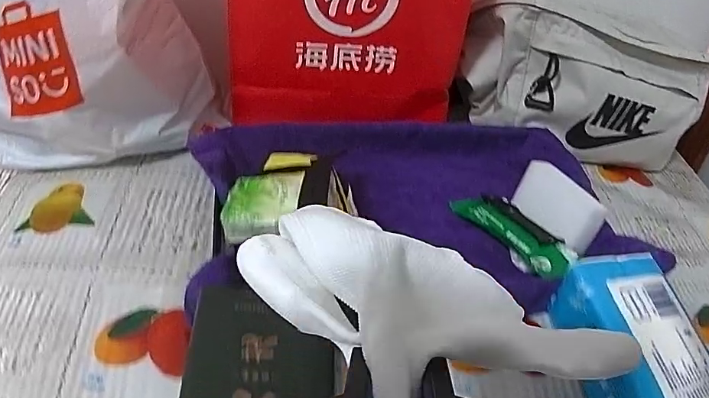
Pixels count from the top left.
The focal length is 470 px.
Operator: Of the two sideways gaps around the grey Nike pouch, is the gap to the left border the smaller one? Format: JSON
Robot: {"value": "no"}
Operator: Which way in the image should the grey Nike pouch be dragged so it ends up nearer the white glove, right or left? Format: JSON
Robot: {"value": "left"}
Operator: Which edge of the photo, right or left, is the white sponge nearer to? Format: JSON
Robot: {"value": "right"}
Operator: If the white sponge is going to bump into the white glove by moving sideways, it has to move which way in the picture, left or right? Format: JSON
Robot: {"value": "left"}
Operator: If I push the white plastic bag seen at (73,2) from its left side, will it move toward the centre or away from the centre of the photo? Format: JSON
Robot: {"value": "toward the centre"}
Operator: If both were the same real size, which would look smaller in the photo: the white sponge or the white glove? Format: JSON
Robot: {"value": "the white sponge"}
